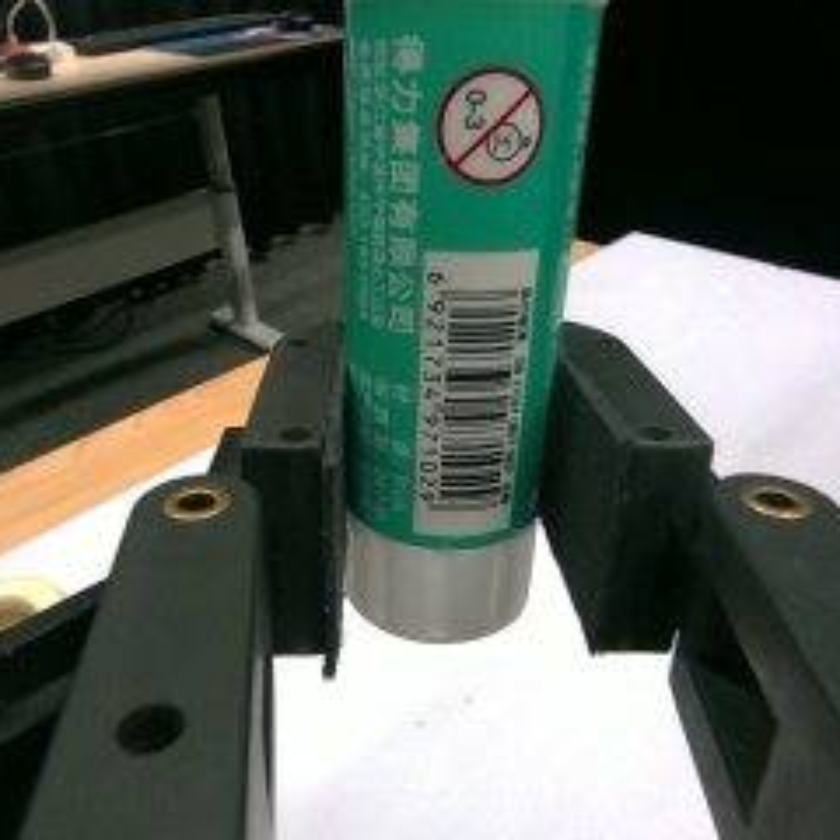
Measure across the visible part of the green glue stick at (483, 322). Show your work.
Real span ≈ 2.5 cm
Edges: (348, 322), (561, 322)
Span in the image = 561 - 348 = 213 px
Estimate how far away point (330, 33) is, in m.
1.34
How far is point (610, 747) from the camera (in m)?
0.25
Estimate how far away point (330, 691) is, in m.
0.28
